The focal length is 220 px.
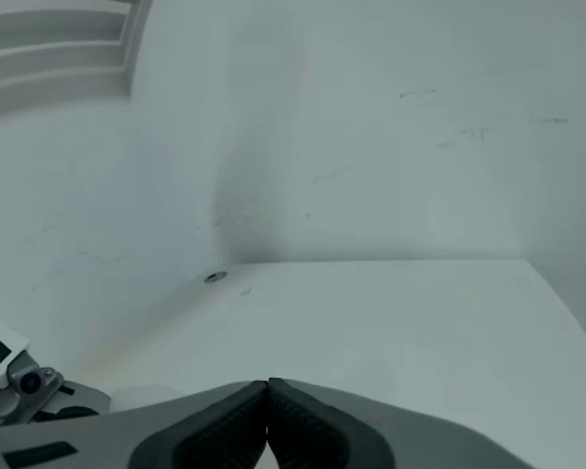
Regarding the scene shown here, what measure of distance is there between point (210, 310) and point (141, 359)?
15.8 centimetres

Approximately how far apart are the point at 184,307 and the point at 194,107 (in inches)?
23.74

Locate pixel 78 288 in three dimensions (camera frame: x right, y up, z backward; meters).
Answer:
(-0.820, -0.178, -0.599)

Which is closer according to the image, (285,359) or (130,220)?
(285,359)

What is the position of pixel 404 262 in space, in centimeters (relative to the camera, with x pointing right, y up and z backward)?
(21.9, -5.0, -40.8)

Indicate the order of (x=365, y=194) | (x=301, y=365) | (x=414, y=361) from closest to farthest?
(x=414, y=361)
(x=301, y=365)
(x=365, y=194)

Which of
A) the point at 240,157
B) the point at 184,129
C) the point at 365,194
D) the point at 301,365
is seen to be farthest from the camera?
the point at 184,129

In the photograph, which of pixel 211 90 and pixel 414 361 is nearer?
pixel 414 361

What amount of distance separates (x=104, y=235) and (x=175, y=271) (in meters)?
0.36

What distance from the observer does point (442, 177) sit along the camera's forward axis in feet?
1.20

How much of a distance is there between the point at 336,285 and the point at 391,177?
235 mm

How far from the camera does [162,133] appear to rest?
0.74 metres

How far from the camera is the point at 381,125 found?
0.40 meters

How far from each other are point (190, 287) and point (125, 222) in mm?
534

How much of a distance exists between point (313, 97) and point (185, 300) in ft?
1.75

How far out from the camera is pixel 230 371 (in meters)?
0.23

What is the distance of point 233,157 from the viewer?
0.60m

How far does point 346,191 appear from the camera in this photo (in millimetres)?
471

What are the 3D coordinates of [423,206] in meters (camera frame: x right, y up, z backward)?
(0.248, 0.059, -0.396)

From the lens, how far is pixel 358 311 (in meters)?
0.30

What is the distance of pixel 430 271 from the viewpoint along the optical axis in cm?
35.4

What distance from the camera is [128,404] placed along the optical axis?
17.9 cm

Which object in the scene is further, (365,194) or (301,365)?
(365,194)
